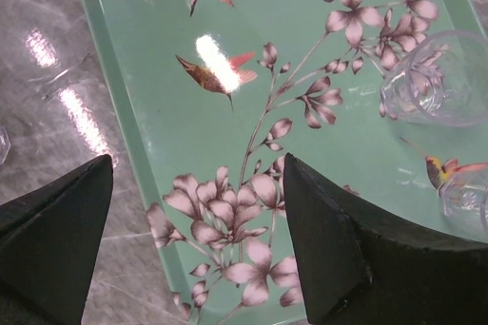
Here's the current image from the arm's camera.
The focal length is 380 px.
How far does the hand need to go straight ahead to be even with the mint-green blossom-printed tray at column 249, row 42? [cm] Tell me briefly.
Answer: 18.1cm forward.
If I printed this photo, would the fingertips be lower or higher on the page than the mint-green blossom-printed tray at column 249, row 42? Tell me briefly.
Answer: The fingertips are lower in the photo.
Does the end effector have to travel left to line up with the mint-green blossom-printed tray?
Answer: No.
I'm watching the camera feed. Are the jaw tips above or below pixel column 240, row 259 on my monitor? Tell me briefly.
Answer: In the photo, the jaw tips are above pixel column 240, row 259.
